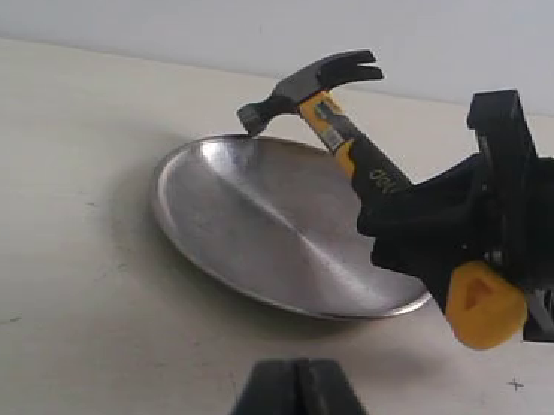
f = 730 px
The depth of the hammer located at [345, 144] is 440 mm.
As the crow flies, the plate located at [224, 206] to the hammer located at [345, 144] is 105 mm.
From the lens, the point at [330, 348] is about 414 mm away.
Seen from the camera, the point at [23, 276] lies at a depth of 399 mm.
The z-distance from the camera to the plate located at [224, 206] is 501 mm.
